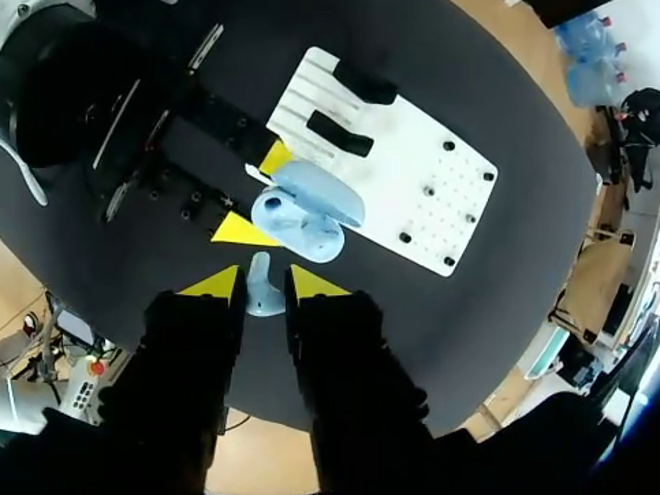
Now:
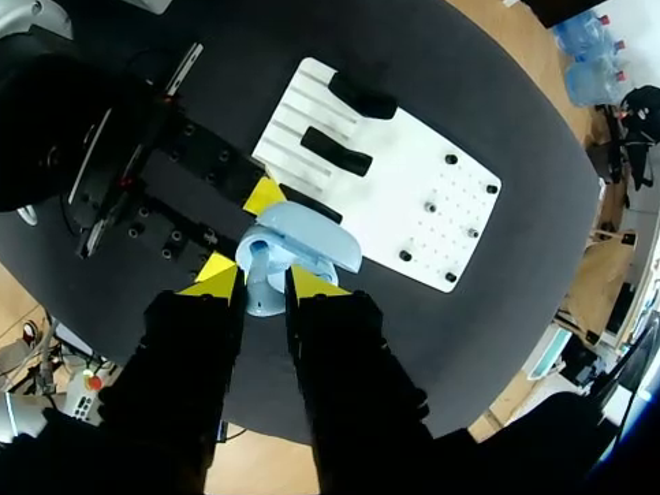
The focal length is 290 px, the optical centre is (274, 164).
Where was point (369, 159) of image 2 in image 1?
[370, 141]
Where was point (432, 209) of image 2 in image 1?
[431, 193]
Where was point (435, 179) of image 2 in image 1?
[433, 165]
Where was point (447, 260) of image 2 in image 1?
[445, 244]
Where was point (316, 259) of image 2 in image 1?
[324, 216]
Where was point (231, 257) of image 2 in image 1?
[247, 216]
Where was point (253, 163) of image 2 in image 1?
[268, 129]
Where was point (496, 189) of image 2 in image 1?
[493, 176]
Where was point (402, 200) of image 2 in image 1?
[402, 182]
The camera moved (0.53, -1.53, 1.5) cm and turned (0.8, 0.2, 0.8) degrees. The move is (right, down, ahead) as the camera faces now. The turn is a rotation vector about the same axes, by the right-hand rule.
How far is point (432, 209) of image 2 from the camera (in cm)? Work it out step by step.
Match in image 1: (431, 193)
Lens distortion: too large to triangulate
Estimated depth ≈ 28.1 cm
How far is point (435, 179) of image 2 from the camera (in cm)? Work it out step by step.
Match in image 1: (433, 165)
Lens distortion: too large to triangulate
Estimated depth ≈ 28.9 cm
